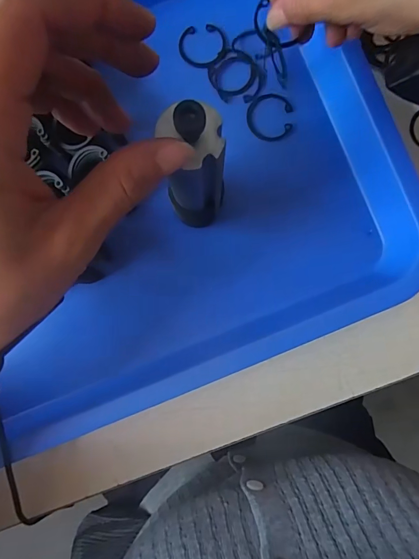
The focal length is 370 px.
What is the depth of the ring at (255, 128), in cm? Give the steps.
Endpoints: (269, 93), (269, 141)
Physical size ≈ 3.7 cm
Apparent size = 141 - 93 = 48 px
Depth = focal length × physical size / apparent size = 370 × 3.7 / 48 = 28.5 cm
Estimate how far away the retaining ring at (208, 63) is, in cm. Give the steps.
Endpoints: (178, 47), (228, 47)
Physical size ≈ 3.9 cm
Apparent size = 228 - 178 = 50 px
Depth = focal length × physical size / apparent size = 370 × 3.9 / 50 = 28.9 cm
